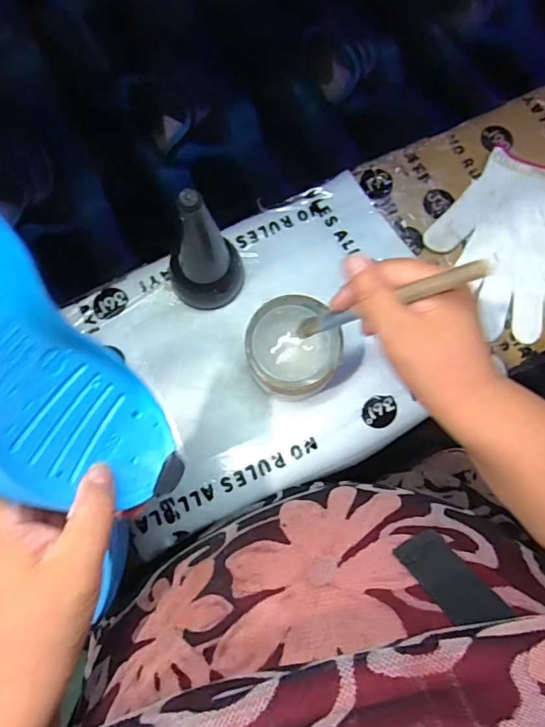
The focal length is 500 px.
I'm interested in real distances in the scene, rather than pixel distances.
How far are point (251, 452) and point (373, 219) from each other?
26.1 cm

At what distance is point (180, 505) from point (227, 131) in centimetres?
40.6

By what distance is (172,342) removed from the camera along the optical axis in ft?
1.528

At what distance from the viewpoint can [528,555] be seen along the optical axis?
29.9cm

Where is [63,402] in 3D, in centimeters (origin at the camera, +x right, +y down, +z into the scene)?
(-11.2, 2.1, 26.8)

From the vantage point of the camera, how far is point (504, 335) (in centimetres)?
47.5

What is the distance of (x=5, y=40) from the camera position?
0.587 m

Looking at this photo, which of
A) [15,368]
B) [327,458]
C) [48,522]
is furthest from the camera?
[327,458]

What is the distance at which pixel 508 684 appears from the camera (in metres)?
0.171

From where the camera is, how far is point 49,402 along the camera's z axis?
261mm

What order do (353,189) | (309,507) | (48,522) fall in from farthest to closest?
(353,189)
(309,507)
(48,522)

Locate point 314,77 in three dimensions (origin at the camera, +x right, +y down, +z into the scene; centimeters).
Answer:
(4.7, -32.4, 56.6)

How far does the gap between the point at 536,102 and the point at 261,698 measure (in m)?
0.608

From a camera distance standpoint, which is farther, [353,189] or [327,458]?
[353,189]

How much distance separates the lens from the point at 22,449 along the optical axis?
0.249 metres

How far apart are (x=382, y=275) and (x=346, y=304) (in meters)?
0.031

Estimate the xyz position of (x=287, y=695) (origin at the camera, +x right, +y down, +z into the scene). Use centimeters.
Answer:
(0.5, 12.1, 18.1)

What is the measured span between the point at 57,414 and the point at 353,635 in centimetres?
18.6

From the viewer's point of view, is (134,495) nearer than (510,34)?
Yes

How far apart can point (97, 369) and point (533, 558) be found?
27.9 cm

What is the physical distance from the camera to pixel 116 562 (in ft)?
1.358

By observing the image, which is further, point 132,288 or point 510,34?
point 510,34

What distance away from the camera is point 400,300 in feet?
0.992
